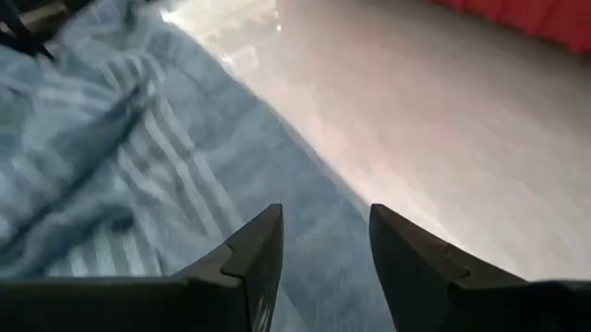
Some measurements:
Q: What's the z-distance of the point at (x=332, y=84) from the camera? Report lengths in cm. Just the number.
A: 28.5
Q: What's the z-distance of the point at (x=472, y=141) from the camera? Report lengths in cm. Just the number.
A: 21.3
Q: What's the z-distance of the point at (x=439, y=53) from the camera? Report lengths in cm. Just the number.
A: 28.1
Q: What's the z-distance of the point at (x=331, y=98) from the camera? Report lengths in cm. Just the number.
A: 27.2
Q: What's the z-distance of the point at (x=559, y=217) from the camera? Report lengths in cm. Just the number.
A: 16.9
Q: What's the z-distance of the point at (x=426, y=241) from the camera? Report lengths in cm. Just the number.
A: 7.6
